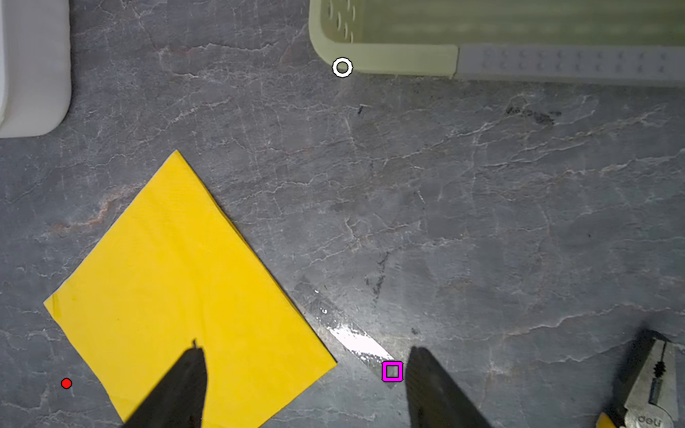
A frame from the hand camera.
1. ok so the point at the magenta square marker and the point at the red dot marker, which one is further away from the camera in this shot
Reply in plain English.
Looking at the point at the magenta square marker and the point at the red dot marker, the one further back is the point at the red dot marker.
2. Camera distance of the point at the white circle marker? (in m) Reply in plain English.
Looking through the camera, the point at the white circle marker is about 0.150 meters away.
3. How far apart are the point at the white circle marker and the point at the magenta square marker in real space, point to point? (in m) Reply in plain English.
From the point at the white circle marker to the point at the magenta square marker it is 0.197 meters.
